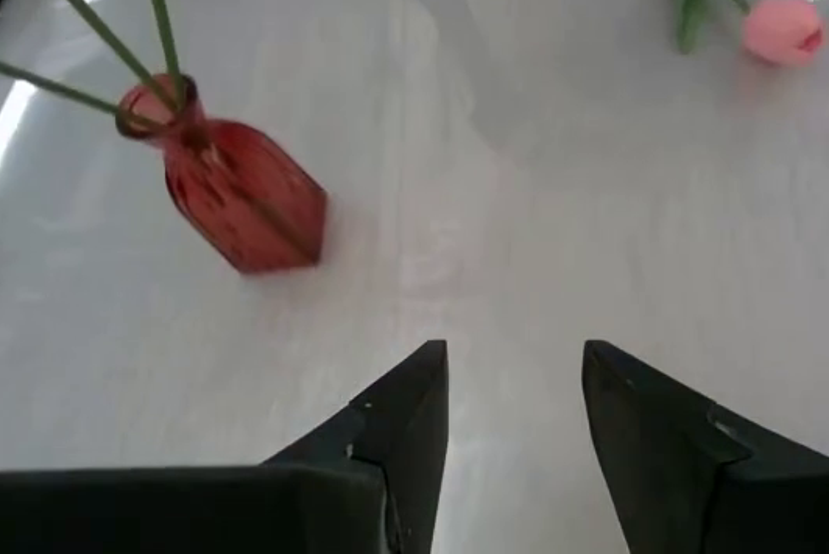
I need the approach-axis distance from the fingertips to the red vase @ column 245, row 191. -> 14.9 centimetres
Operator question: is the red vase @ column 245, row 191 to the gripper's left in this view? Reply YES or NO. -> YES
